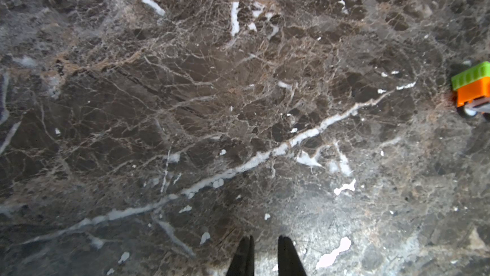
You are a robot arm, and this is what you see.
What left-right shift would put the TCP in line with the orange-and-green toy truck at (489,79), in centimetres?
Right 15.5 centimetres.
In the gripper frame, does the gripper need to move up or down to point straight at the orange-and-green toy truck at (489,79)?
Up.
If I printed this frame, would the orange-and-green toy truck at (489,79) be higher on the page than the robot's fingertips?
Yes.
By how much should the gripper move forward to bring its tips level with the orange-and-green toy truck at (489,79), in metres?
0.072 metres.
